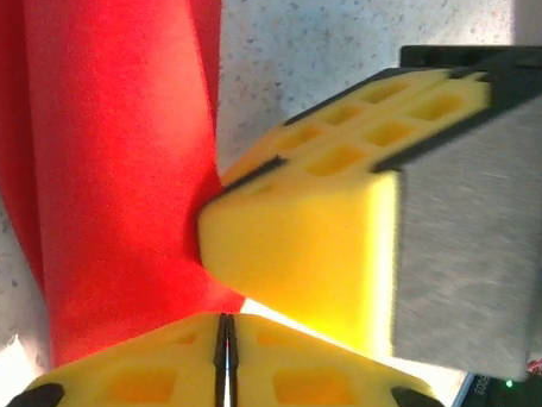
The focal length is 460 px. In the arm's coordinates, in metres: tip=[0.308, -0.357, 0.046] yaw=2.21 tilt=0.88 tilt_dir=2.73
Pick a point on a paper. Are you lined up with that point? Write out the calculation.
Paper: at (104, 95)
Spot straight below the gripper: (185, 318)
Gap right in the picture ≈ -0.019 m
Gap up in the picture ≈ 0.048 m
Picture right, in the arm's axes = (cos(yaw), sin(yaw)) = (cos(2.21), sin(2.21)) = (-0.597, 0.803)
Picture up, in the arm's axes = (-sin(yaw), cos(yaw)) = (-0.803, -0.597)
Move = gap right * picture right + gap up * picture up = -0.019 * (-0.597, 0.803) + 0.048 * (-0.803, -0.597) = (-0.027, -0.044) m
Goal = tip + move = (0.308, -0.357) + (-0.027, -0.044) = (0.281, -0.401) m
Length of the move = sqrt((-0.027)^2 + (-0.044)^2) = 0.052 m
Lined up (within 0.02 m)? 0.052 >= 0.02, so no
